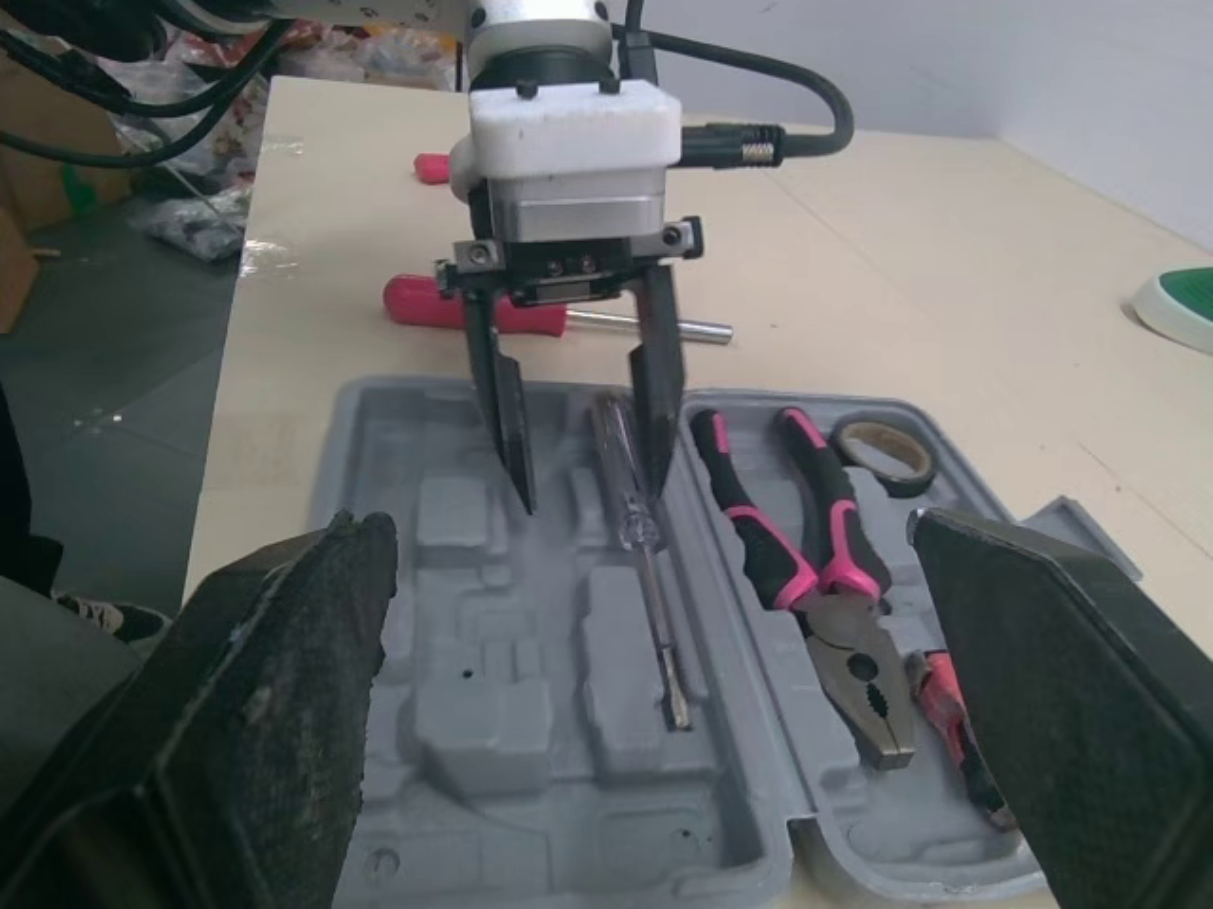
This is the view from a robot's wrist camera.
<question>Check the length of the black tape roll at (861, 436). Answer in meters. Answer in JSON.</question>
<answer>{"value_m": 0.044}</answer>
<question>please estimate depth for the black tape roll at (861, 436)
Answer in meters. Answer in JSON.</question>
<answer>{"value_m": 0.313}</answer>
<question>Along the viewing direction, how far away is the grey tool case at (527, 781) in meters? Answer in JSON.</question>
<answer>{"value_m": 0.178}</answer>
